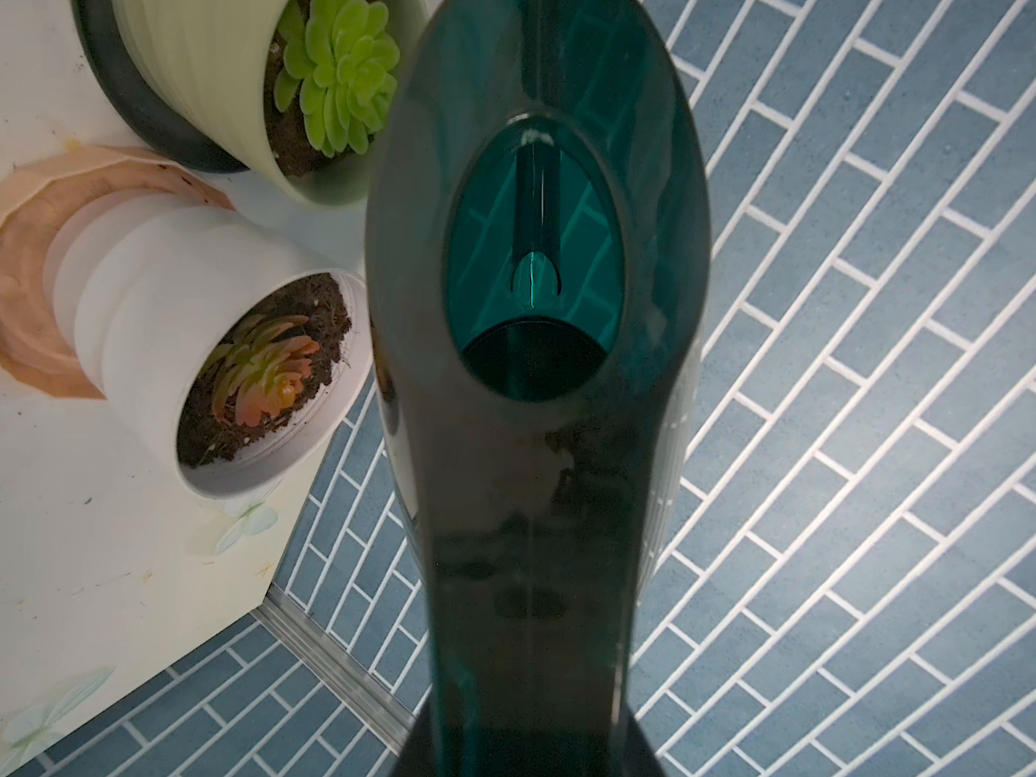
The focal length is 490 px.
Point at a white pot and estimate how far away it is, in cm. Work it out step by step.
Position in the image: (160, 267)
Opposite edges: (115, 411), (285, 241)
Apparent size = sqrt((285 - 115)^2 + (411 - 241)^2) = 240 px
True size: about 10.4 cm
Distance = focal length * true size / apparent size = 490 * 10.4 / 240 = 21.2 cm
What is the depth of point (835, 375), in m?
0.425
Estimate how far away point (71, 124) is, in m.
0.221
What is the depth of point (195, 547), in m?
0.483
